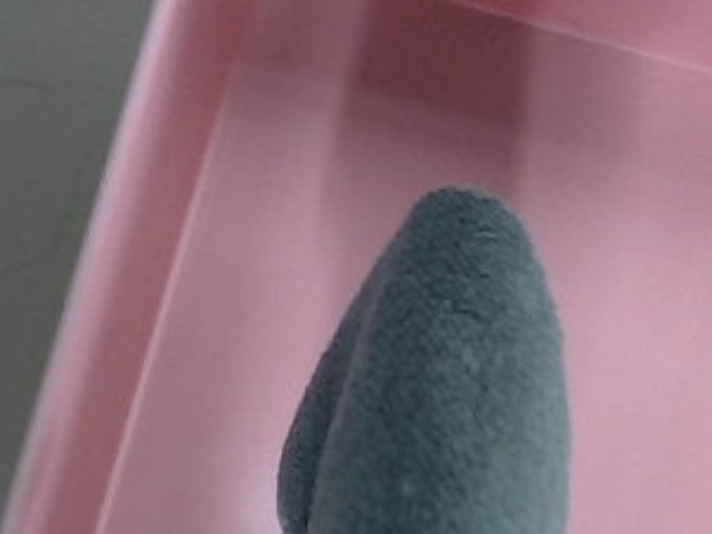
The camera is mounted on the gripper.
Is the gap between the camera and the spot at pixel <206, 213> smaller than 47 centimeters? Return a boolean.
True
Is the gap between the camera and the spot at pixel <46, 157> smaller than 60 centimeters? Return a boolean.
True
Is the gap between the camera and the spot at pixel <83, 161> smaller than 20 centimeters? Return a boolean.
False
